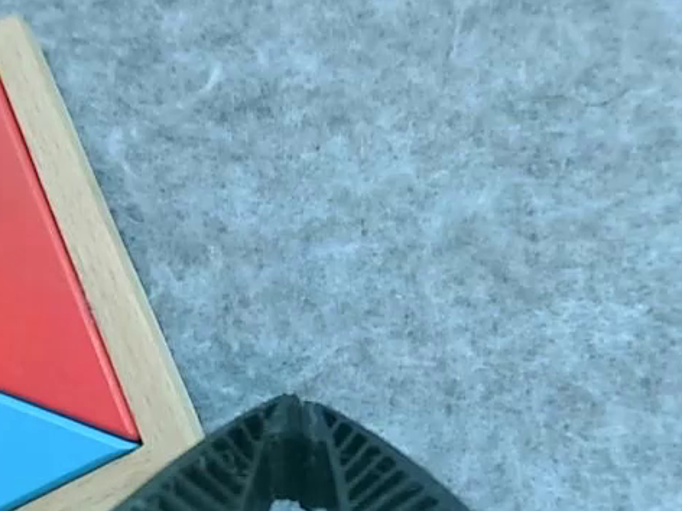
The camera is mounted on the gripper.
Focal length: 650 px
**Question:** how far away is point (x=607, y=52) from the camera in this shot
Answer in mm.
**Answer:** The camera is separated from point (x=607, y=52) by 154 mm.

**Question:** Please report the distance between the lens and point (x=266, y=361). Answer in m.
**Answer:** The estimated depth of point (x=266, y=361) from the camera is 0.140 m.

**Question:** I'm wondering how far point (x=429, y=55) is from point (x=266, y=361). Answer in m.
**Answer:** Point (x=429, y=55) lies at a distance from point (x=266, y=361) of about 0.082 m.

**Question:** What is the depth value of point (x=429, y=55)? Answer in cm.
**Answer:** In this image, the depth of point (x=429, y=55) is roughly 15.8 cm.

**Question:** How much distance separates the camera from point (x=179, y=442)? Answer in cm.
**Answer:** From the lens, point (x=179, y=442) is about 12.8 cm away.

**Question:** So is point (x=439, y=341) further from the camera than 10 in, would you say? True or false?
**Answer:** False

